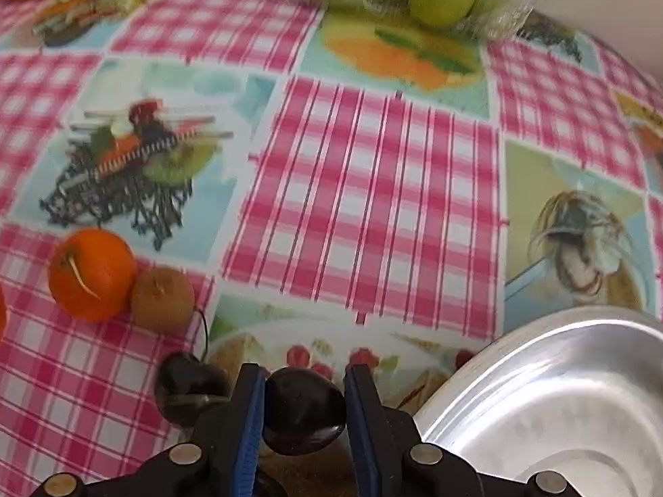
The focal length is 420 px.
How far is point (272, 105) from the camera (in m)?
0.21
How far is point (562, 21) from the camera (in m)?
0.29
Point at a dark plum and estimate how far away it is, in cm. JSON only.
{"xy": [302, 412], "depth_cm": 11.8}
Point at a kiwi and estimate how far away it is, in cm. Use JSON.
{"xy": [162, 298], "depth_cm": 14.6}
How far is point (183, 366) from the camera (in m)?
0.14
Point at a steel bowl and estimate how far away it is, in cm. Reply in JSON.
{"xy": [576, 439], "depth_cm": 14.9}
